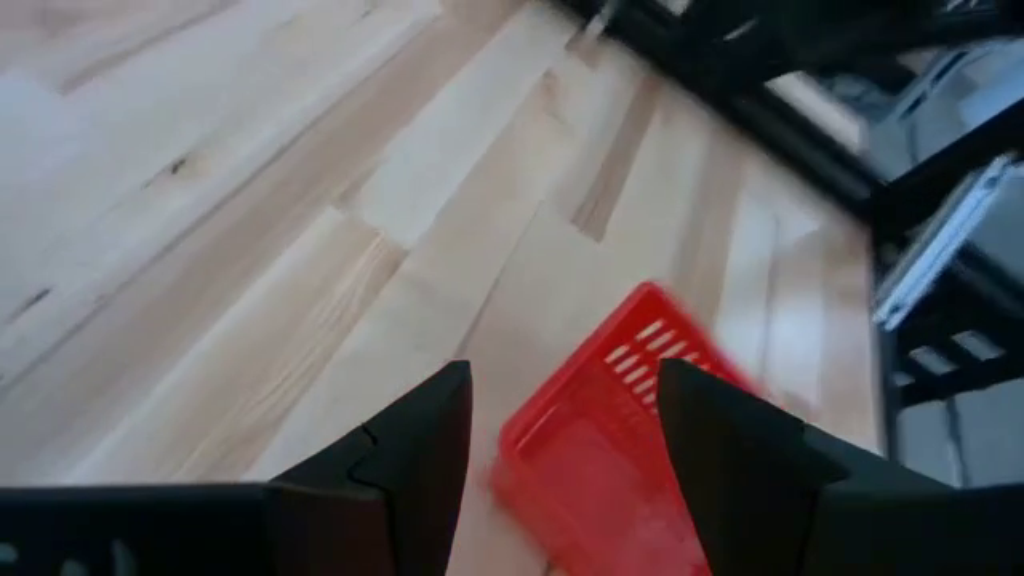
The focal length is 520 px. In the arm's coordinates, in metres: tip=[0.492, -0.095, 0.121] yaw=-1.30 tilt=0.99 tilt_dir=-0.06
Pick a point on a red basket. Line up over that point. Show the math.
Red basket: at (584, 485)
Where the gripper would land: (404, 493)
Gap right in the picture ≈ 0.082 m
Gap up in the picture ≈ 0.011 m
Picture right, in the arm's axes = (cos(yaw), sin(yaw)) = (cos(-1.30), sin(-1.30)) = (0.267, -0.964)
Picture up, in the arm's axes = (-sin(yaw), cos(yaw)) = (0.964, 0.267)
Move = gap right × picture right + gap up × picture up = 0.082 × (0.267, -0.964) + 0.011 × (0.964, 0.267) = (0.032, -0.076) m
Target = tip + move = (0.492, -0.095) + (0.032, -0.076) = (0.524, -0.171) m
Length of the move = √(0.032² + (-0.076)²) = 0.082 m
Already lined up (within 0.02 m)? 0.082 ≥ 0.02, so no
